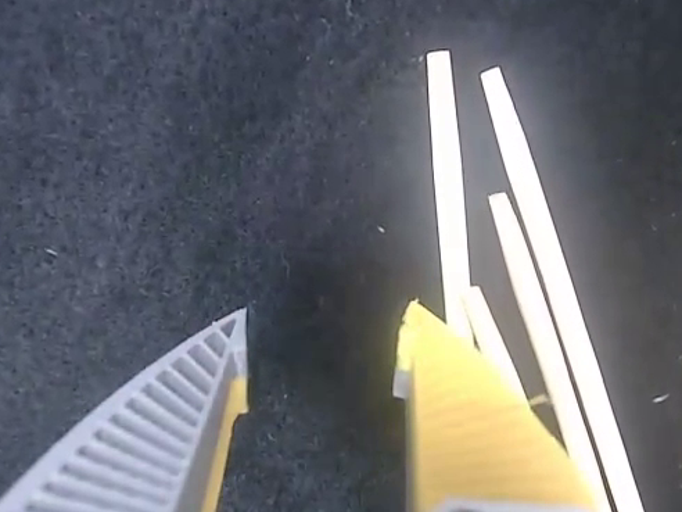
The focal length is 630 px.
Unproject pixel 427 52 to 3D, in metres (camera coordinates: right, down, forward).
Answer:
(0.018, -0.042, 0.130)

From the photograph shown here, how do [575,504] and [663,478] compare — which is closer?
[575,504]

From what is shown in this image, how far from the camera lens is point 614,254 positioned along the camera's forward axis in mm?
139

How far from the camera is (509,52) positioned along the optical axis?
0.131 m

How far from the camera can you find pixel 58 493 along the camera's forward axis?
8.1cm

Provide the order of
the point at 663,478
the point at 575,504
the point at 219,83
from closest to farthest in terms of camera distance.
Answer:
1. the point at 575,504
2. the point at 219,83
3. the point at 663,478

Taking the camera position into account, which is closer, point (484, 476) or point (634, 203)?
point (484, 476)

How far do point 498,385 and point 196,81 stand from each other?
0.083 m

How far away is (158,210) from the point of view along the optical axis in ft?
0.433

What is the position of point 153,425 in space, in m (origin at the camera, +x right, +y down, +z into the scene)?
(-0.028, 0.025, 0.094)

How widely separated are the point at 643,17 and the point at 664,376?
0.255ft

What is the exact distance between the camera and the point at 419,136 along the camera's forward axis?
0.132 metres

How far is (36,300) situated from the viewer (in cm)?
13.3

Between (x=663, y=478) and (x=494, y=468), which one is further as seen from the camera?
(x=663, y=478)

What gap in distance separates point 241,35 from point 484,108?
0.172ft

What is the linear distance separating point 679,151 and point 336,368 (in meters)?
0.087

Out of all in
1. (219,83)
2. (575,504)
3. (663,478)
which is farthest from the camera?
(663,478)

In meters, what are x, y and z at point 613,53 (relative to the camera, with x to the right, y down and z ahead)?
(0.056, -0.042, 0.132)

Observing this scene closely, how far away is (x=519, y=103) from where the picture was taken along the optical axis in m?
0.132

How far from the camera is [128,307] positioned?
0.135 meters

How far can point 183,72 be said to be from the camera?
0.419ft

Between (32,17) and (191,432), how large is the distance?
0.089 metres

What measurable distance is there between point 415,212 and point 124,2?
73 millimetres
